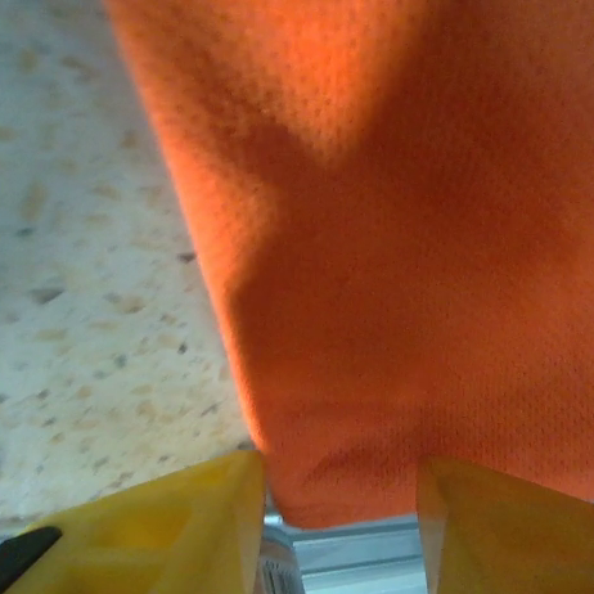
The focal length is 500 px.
Q1. Need the left-right offset of the orange cloth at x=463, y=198 wrt the fingertips. In inches, please.
A1. 0.6 inches right

Q2. Find the distance between the orange cloth and the camera.
Options: 2.5 inches | 4.8 inches | 1.3 inches
A2. 2.5 inches

Q3. Based on the wrist camera image, which vertical direction must the end effector shift to point directly at the orange cloth?
Options: down | up
A3. up

